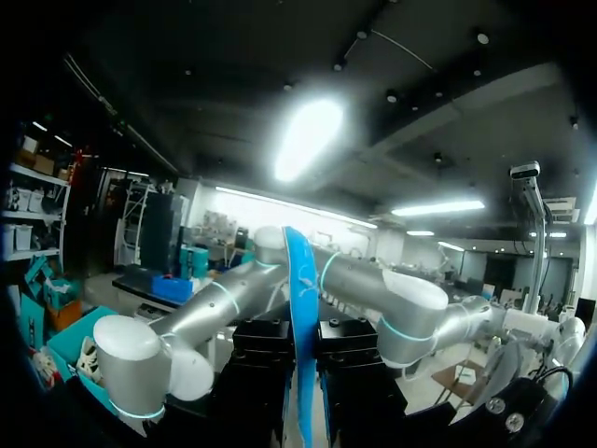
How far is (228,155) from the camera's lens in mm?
4580

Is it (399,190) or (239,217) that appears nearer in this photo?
(399,190)

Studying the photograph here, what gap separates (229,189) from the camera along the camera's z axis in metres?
5.61

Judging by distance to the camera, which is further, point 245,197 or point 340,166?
point 245,197

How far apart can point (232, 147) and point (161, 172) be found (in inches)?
104.22

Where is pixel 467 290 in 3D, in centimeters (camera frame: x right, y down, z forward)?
(417.1, 154.7, 356.8)

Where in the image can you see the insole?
(300, 318)

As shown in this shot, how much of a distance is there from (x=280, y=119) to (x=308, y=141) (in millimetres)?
579

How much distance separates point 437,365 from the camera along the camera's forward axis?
1.74 metres

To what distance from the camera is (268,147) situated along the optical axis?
152.59 inches

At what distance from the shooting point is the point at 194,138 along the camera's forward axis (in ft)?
12.48

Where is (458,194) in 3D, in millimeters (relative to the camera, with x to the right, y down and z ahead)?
(3598, -829, 3523)

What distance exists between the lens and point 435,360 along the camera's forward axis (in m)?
1.88

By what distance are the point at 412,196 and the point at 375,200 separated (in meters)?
1.31

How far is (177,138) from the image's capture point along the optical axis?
3.67m

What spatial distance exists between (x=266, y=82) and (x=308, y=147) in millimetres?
1164

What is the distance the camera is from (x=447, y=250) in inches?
219.50

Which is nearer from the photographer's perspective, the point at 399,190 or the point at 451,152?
the point at 451,152
